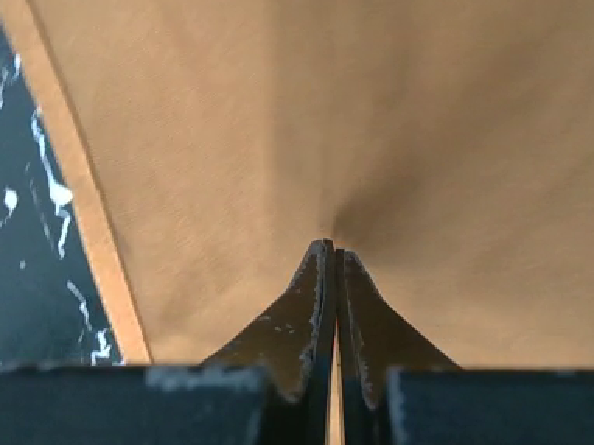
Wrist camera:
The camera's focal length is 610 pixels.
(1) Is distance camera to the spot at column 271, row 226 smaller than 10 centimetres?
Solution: no
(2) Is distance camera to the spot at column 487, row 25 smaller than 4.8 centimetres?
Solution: no
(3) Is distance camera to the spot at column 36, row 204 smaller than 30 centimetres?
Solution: yes
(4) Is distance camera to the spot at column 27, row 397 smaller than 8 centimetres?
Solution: yes
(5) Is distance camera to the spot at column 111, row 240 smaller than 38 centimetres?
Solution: yes
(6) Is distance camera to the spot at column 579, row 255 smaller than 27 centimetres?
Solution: yes
